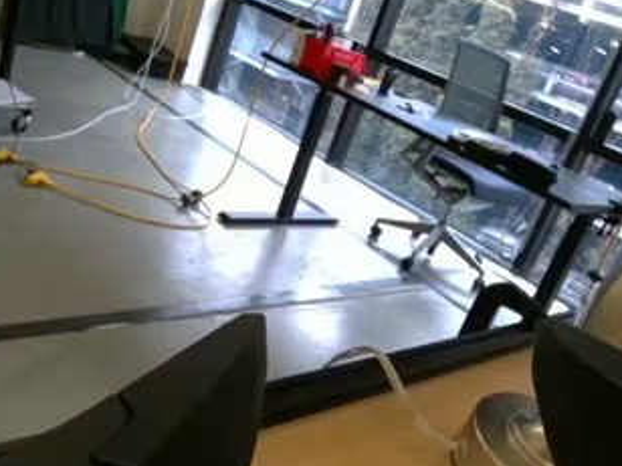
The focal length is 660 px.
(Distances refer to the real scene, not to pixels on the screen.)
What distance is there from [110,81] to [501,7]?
262.9 centimetres

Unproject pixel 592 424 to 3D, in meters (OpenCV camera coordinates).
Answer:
(0.036, 0.025, 0.083)

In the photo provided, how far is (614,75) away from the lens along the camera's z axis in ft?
10.74

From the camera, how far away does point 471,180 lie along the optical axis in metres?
3.12

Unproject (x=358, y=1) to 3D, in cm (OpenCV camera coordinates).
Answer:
(31.6, -153.2, 429.5)

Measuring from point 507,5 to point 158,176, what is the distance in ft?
7.17

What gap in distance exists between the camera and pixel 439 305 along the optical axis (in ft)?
9.61

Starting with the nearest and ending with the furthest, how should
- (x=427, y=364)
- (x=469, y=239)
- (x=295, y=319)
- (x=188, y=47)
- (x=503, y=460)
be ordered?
1. (x=503, y=460)
2. (x=427, y=364)
3. (x=295, y=319)
4. (x=469, y=239)
5. (x=188, y=47)

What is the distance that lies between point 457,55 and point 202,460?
11.805 ft

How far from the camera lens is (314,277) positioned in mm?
2764

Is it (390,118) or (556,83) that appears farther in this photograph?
(556,83)

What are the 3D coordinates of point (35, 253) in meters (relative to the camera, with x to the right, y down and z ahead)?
(-0.912, 0.066, 2.202)

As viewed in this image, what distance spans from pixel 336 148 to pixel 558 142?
1.44m

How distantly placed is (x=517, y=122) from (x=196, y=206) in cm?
182.2

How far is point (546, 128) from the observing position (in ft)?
11.41

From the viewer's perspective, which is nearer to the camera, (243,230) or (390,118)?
(390,118)

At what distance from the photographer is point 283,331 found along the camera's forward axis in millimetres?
2266

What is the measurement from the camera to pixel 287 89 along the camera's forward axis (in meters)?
4.61

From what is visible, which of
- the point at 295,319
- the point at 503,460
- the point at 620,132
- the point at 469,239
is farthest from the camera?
the point at 469,239

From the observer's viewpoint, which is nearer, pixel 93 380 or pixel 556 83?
pixel 93 380

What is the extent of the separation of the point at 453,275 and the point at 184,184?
1.43 metres

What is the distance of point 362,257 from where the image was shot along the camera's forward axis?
10.310 feet

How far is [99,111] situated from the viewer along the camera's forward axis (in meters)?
3.84
